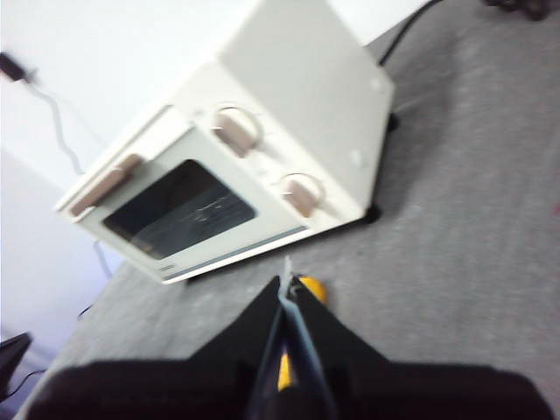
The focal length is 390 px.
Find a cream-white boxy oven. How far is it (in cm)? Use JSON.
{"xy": [254, 159], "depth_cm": 31.7}
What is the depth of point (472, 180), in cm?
32.3
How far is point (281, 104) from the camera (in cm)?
30.6
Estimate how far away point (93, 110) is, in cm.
108.6
